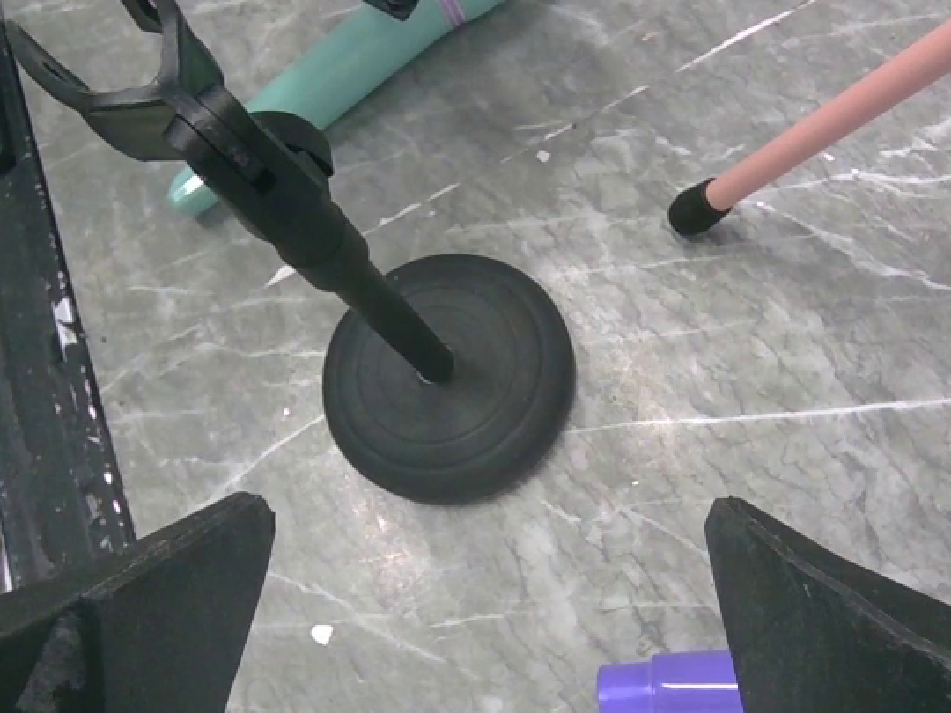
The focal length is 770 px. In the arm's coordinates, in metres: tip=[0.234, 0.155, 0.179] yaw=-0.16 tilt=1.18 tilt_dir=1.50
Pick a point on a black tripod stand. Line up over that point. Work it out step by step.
Black tripod stand: pixel (449, 370)
Going straight down, the gripper lands at: (589, 587)
Error right in the image ≈ -0.056 m
Error up in the image ≈ 0.090 m
Image right, in the arm's axes = (cos(yaw), sin(yaw)) = (cos(-0.16), sin(-0.16)) = (0.987, -0.159)
Image up, in the arm's axes = (-sin(yaw), cos(yaw)) = (0.159, 0.987)
Move = error right × image right + error up × image up = -0.056 × (0.987, -0.159) + 0.090 × (0.159, 0.987) = (-0.041, 0.098) m
Goal = tip + move = (0.234, 0.155) + (-0.041, 0.098) = (0.193, 0.253) m
Distance to move = √((-0.041)² + 0.098²) = 0.106 m
Lined up before the move (within 0.02 m)? 0.106 ≥ 0.02, so no
